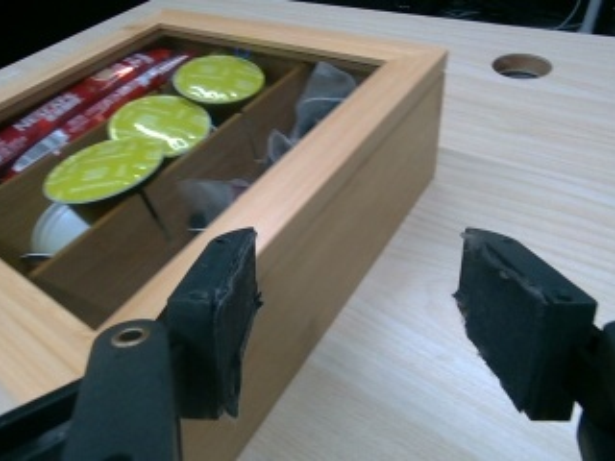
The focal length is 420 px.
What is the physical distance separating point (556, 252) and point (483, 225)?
41 millimetres

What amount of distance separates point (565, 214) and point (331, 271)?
154 mm

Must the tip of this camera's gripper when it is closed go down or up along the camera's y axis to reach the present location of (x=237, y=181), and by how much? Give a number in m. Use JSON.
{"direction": "up", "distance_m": 0.034}

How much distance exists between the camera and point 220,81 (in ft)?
0.822

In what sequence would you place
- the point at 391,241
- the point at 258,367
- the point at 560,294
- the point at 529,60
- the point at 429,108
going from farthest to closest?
1. the point at 529,60
2. the point at 391,241
3. the point at 429,108
4. the point at 258,367
5. the point at 560,294

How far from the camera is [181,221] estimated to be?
0.208 m

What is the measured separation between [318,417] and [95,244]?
12.0cm

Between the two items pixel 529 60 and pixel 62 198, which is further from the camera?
pixel 529 60

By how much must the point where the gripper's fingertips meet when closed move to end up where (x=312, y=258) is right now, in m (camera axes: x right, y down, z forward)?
(-0.011, 0.003, 0.057)

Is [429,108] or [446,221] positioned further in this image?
[446,221]

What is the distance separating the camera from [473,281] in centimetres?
8.2

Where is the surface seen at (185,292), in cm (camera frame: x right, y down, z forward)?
(-2.2, 1.1, 7.5)

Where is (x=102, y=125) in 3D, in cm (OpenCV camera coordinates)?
(-11.2, -5.8, 23.2)

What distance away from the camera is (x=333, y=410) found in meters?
0.182

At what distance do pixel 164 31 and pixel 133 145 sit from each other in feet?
0.484

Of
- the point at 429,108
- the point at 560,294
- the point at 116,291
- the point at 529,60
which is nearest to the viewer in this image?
the point at 560,294

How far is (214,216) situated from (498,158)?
0.201m

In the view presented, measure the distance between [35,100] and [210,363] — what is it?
0.840 ft

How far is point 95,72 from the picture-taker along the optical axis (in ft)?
0.924

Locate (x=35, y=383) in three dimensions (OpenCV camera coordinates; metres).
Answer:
(-0.072, 0.041, 0.112)

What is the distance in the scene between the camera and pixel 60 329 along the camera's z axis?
0.124m

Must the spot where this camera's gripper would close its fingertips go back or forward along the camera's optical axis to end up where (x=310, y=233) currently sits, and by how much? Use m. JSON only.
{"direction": "forward", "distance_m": 0.048}

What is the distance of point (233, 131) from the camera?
8.61 inches

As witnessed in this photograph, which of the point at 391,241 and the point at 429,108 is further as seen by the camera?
the point at 391,241

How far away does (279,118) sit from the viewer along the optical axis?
0.243 meters

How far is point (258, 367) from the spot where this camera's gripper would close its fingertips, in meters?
0.075

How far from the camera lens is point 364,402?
0.183 metres
